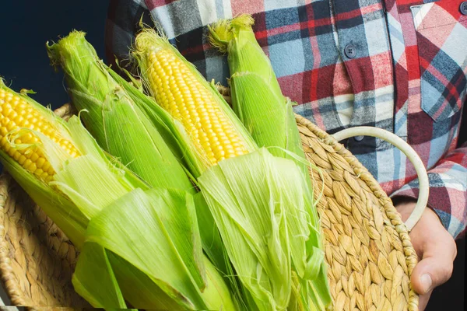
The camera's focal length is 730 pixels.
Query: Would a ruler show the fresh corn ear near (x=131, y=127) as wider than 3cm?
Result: yes
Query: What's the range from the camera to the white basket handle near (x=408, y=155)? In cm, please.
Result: ~70.1cm
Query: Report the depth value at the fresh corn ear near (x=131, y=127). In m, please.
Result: ~0.643m
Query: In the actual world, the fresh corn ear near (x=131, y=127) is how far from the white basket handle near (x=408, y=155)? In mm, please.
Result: ~265mm
